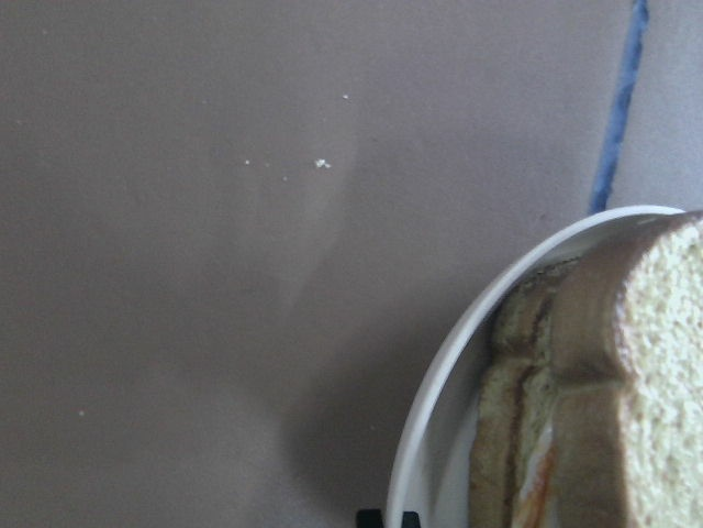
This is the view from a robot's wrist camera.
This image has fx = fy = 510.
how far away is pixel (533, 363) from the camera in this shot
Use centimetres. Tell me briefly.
I'd say 15.1 cm.
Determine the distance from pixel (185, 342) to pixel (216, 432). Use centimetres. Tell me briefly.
I get 3.3 cm.
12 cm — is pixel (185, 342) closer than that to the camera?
No
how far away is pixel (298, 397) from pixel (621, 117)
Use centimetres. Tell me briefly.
Straight line: 17.7 cm.
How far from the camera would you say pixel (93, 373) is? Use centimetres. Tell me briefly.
The camera is 15.8 cm from pixel (93, 373).
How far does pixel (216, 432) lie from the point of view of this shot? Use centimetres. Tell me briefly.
About 17.3 cm.
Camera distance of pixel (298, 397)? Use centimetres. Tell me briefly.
Estimated at 18.1 cm.
